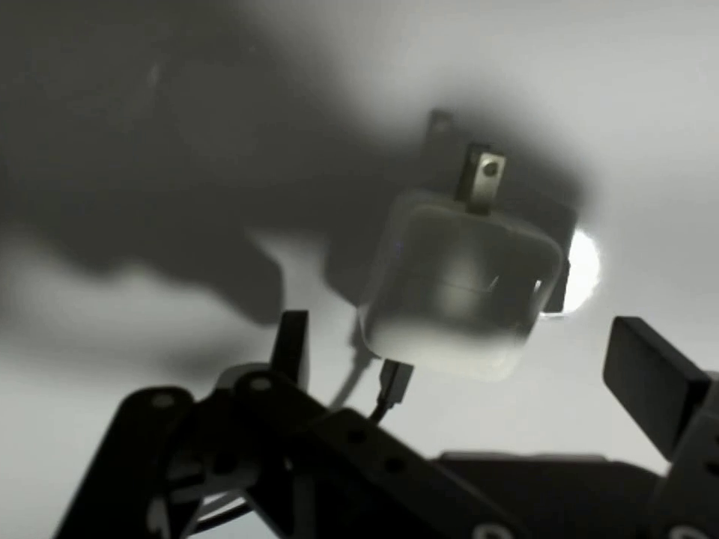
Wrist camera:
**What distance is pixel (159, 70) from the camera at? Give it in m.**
0.146 m

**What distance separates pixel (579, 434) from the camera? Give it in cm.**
20.2 cm

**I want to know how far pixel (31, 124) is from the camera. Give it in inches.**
5.9 in

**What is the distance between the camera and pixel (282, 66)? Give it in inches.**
5.8 in

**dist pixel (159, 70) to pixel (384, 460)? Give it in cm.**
11.7 cm

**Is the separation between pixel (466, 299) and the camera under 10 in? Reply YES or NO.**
YES

